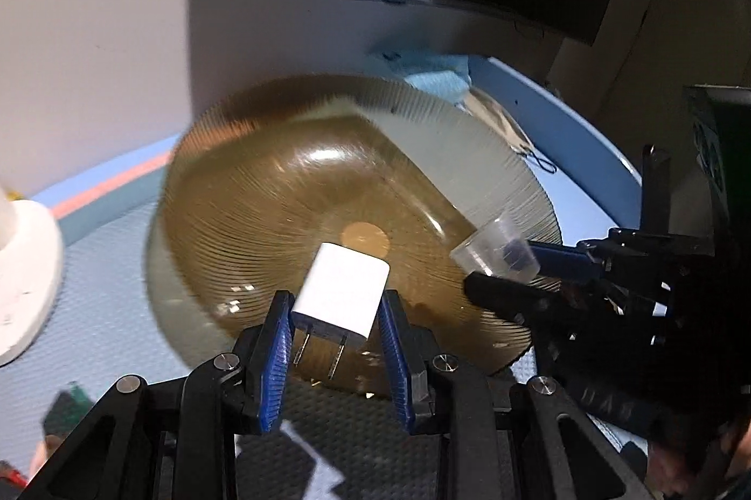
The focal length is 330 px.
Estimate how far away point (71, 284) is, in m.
0.184
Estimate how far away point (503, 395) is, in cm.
6.4
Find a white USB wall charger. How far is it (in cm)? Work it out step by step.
Location: (343, 289)
Edges: (296, 297), (372, 324)
Span in pixels = sqrt((372 - 296)^2 + (324 - 297)^2) = 81 px
Physical span ≈ 2.7 cm
Distance = focal length * physical span / span in pixels = 330 * 2.7 / 81 = 11.0 cm
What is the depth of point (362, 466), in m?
0.152
